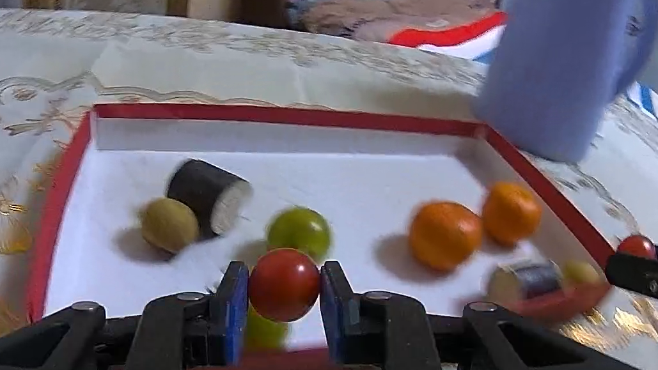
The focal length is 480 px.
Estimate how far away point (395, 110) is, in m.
0.474
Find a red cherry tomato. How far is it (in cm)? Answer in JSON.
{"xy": [286, 277], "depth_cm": 13.7}
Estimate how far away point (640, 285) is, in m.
0.173
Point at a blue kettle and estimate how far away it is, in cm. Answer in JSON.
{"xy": [584, 9], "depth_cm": 38.7}
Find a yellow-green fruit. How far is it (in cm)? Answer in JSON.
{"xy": [168, 222], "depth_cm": 23.5}
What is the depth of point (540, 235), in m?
0.312
